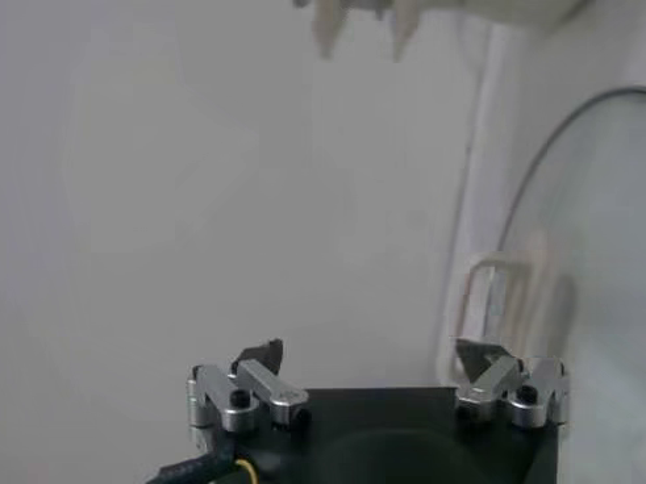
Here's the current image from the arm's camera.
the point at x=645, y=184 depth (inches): 7.9
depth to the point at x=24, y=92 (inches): 26.5
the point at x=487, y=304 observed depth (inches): 16.4
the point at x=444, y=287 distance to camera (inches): 24.9
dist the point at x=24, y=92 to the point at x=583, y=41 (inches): 29.2
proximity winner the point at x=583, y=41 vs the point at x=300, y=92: point at x=583, y=41
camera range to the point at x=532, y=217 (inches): 12.9
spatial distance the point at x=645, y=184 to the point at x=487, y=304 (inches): 9.2
